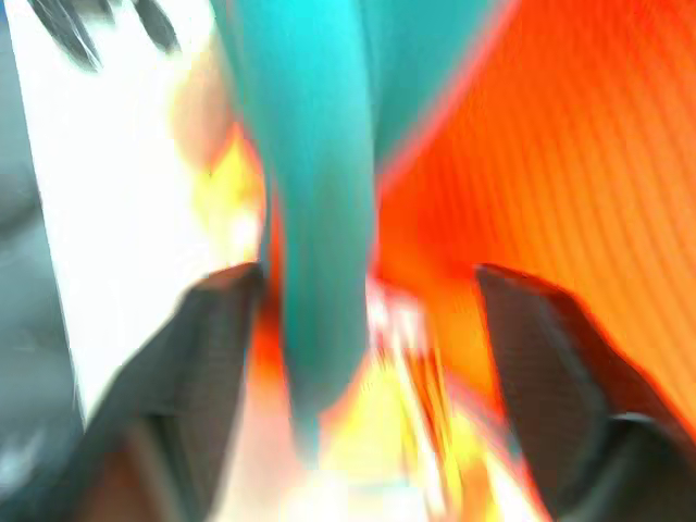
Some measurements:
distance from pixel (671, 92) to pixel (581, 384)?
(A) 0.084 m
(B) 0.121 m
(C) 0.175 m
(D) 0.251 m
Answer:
A
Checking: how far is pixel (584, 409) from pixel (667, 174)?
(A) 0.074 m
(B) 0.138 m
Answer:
A
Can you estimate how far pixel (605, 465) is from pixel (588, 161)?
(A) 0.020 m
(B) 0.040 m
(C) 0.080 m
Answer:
C
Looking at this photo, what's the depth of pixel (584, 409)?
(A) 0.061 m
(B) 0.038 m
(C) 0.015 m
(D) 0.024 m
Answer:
A
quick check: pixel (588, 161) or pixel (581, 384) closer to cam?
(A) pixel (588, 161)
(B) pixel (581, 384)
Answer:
B
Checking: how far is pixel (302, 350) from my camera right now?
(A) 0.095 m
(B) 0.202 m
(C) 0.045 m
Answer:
A
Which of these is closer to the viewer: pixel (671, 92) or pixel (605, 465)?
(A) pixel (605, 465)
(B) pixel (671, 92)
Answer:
A
